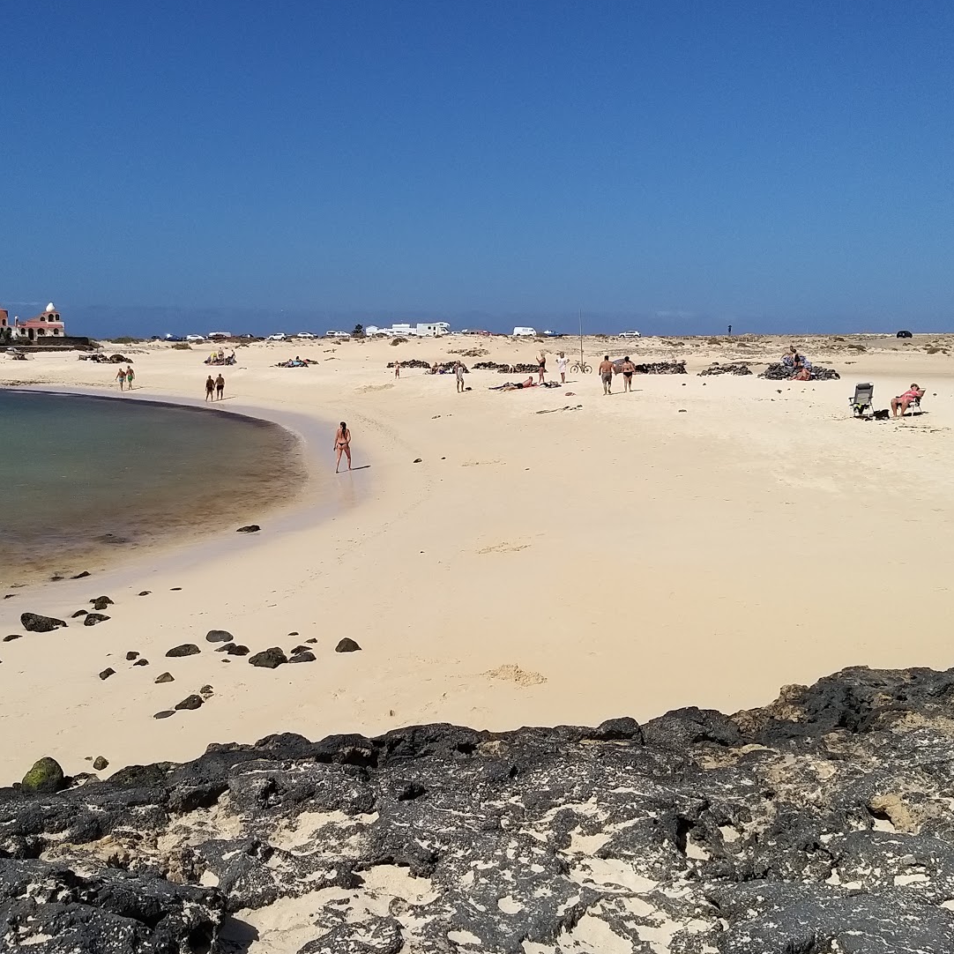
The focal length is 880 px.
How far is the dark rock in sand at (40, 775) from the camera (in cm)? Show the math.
Opposite edges: (20, 782), (66, 781)
True span ≈ 30.6 cm
Span in pixels = √((66 - 20)² + (782 - 781)²) = 46 px
Distance = focal length · true span / span in pixels = 880 · 30.6 / 46 = 585.4 cm
